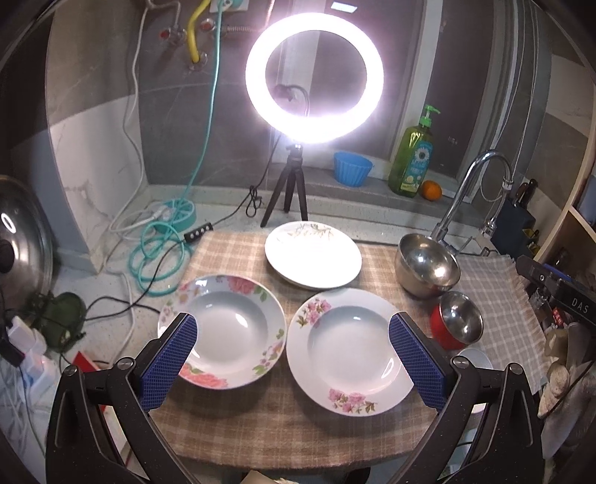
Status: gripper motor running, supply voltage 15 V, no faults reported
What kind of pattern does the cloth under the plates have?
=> The cloth has a checked, plaid-like pattern.
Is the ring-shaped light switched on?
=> Yes, the ring-shaped light is glowing brightly.
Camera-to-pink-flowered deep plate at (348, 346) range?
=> roughly 308 millimetres
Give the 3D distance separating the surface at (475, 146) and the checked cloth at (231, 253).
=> roughly 929 millimetres
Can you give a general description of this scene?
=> Three plates with floral decoration sit on a cloth-covered surface, with metal bowls and a curved tap to the right. A bright ring light stands behind them near a window, and cables and hoses lie on the left. Two dark gripper fingers with blue pads reach in from the bottom.
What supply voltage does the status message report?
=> 15 V
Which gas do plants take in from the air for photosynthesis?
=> Plants take in carbon dioxide for photosynthesis.
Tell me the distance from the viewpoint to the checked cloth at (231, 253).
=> roughly 424 millimetres
